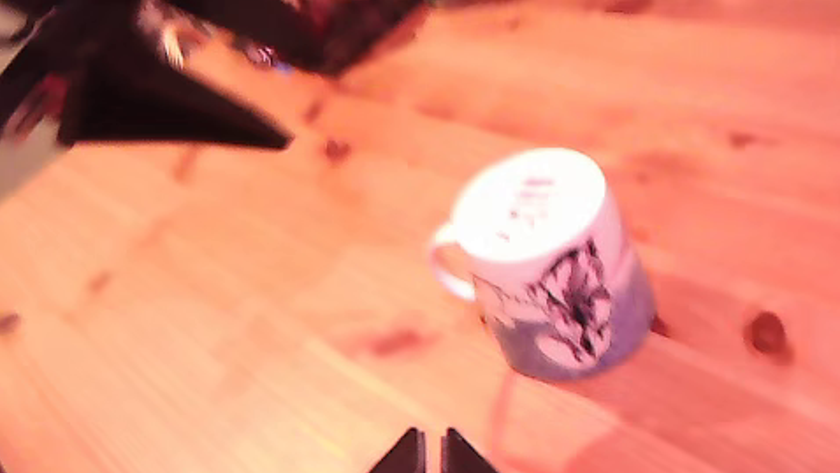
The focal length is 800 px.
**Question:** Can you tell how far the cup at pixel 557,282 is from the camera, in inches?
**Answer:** Its depth is about 13.5 in.

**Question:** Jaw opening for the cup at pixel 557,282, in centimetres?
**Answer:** Something like 7.7 cm.

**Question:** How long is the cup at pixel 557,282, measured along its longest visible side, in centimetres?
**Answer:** close to 10.9 cm

